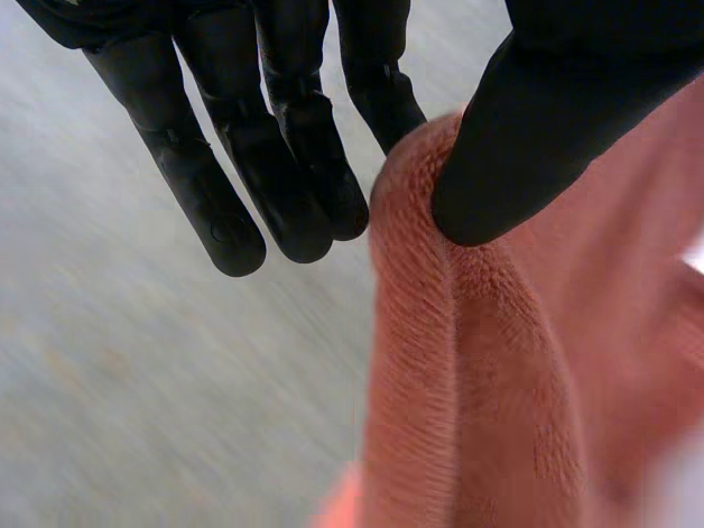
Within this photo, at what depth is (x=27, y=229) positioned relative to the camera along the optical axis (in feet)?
1.97

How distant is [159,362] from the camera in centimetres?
61.0

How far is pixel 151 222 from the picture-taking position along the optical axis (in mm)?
642

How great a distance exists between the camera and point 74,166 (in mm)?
629

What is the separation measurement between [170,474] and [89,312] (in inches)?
9.73

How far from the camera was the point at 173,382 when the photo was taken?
61.0cm

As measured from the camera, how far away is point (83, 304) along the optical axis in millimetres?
600

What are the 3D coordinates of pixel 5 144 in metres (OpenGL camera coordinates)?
(-0.483, 0.167, -0.612)

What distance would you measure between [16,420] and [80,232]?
25.5 cm

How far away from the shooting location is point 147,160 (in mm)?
657

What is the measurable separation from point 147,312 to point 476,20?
2.653ft

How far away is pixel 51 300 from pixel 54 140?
0.757ft

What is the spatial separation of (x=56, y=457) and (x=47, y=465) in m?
0.01

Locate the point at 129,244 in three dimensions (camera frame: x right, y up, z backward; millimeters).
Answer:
(-318, 27, -629)

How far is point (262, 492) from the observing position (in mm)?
613

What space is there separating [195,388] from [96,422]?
0.13 m

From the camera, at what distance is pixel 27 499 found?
0.55 meters

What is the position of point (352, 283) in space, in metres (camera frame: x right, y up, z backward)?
(0.001, -0.031, -0.703)
